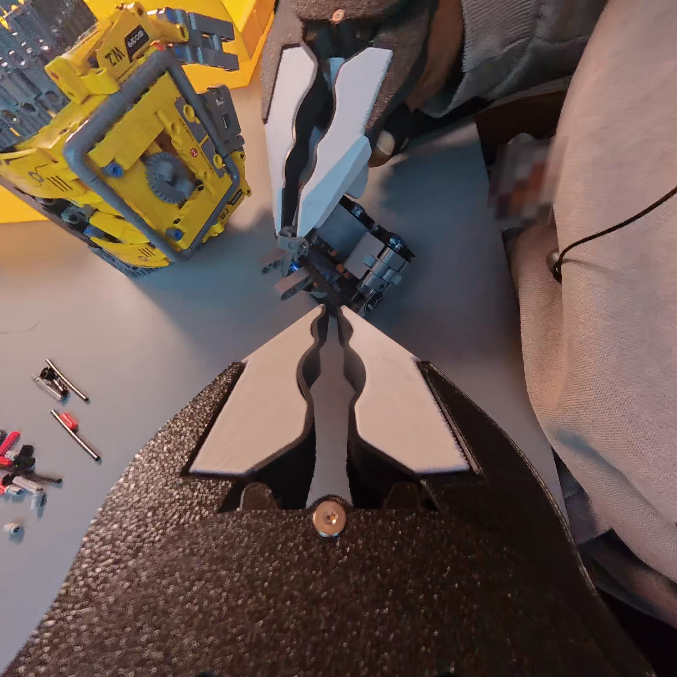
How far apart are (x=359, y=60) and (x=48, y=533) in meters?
0.331

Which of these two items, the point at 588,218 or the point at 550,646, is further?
the point at 588,218

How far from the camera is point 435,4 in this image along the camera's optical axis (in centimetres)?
13.5

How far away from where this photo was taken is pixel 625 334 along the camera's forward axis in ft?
0.340

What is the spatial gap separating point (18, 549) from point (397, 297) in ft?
0.974

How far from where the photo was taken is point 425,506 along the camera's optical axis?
0.060m

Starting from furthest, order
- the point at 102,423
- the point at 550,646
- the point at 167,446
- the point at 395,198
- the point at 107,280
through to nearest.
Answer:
1. the point at 107,280
2. the point at 395,198
3. the point at 102,423
4. the point at 167,446
5. the point at 550,646

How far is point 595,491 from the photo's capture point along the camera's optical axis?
0.406ft

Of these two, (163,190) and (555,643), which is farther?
(163,190)

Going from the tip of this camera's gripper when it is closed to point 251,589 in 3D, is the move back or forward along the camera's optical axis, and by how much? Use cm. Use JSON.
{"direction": "back", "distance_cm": 10.9}

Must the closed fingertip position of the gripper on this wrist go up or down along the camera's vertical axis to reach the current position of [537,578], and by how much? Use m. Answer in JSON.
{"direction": "down", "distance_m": 0.052}

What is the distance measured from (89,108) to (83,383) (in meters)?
0.189

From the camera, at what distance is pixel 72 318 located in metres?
0.257

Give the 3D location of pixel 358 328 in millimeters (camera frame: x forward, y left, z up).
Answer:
(116, -8, 4)

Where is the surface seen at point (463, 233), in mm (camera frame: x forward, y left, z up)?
(218, -96, 81)

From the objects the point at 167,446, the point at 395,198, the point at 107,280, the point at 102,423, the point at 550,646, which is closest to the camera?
the point at 550,646

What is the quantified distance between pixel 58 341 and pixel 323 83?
11.48 inches

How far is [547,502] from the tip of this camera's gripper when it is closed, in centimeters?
11.4

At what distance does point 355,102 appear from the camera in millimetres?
145

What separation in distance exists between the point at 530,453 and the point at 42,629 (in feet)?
0.605

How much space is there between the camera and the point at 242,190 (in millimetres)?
249

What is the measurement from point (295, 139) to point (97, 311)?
23.3 centimetres

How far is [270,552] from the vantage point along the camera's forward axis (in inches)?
1.87

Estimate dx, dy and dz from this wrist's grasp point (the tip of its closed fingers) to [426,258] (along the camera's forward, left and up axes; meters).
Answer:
(0.062, -0.067, 0.046)

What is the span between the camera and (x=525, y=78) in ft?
0.702

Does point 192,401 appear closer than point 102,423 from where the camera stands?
Yes

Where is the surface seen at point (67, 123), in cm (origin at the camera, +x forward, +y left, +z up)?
(14.4, 13.7, 10.9)
